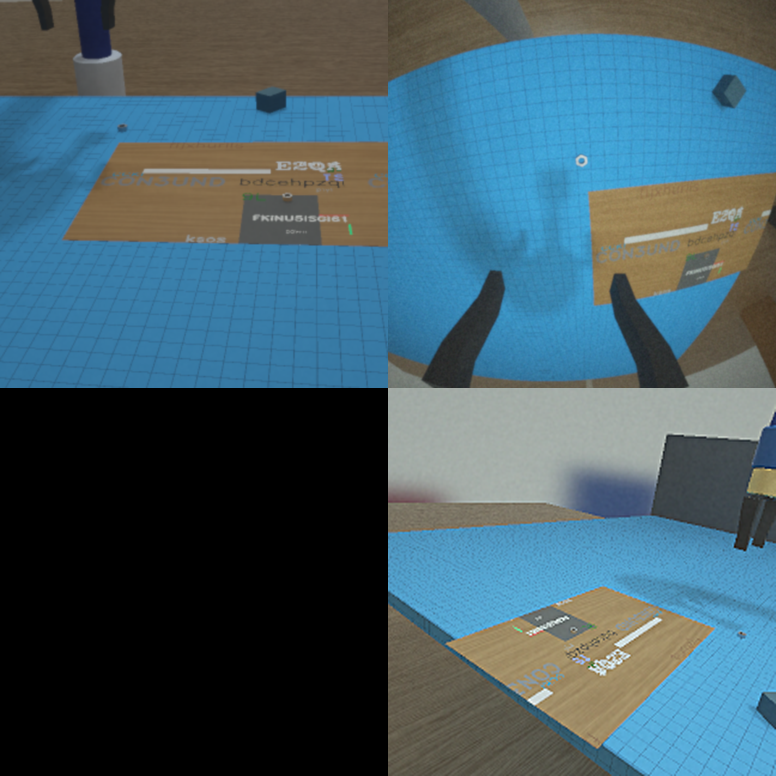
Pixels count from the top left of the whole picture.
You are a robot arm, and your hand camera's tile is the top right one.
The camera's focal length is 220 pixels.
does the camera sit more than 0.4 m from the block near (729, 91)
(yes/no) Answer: No
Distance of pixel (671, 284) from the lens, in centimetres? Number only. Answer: 39.2
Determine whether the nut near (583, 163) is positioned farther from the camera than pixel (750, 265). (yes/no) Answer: No
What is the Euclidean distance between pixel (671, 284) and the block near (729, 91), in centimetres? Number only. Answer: 35.7
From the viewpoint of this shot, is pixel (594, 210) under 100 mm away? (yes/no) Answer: No
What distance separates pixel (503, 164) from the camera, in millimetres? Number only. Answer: 254
